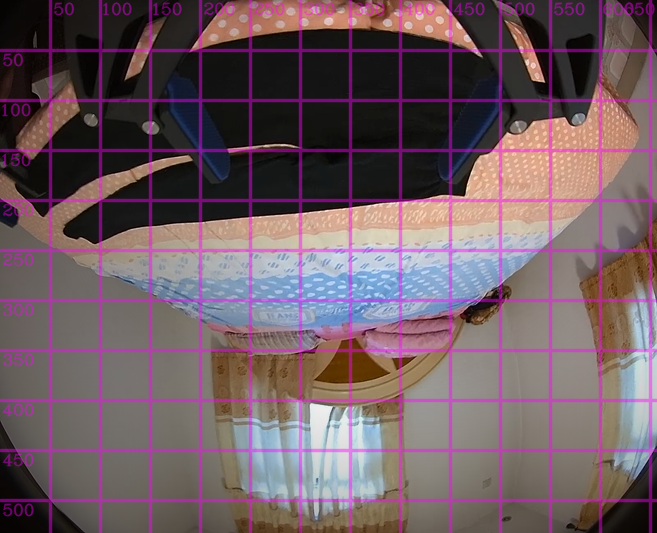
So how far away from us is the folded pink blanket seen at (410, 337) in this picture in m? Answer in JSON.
{"result_m": 1.46}
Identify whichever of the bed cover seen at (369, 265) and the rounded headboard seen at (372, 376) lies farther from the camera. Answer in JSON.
{"result": "rounded headboard"}
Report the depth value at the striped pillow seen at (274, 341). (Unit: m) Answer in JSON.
{"result_m": 1.57}
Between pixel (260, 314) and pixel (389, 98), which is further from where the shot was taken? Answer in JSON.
{"result": "pixel (260, 314)"}
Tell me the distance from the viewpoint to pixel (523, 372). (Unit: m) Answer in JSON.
{"result_m": 1.54}
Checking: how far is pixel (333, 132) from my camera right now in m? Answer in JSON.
{"result_m": 0.29}
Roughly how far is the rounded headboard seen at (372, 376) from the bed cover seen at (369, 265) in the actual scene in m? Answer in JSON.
{"result_m": 1.38}
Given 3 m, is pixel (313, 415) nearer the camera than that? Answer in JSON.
{"result": true}
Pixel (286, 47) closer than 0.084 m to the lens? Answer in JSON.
{"result": false}
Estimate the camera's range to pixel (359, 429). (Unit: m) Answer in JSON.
{"result_m": 1.58}
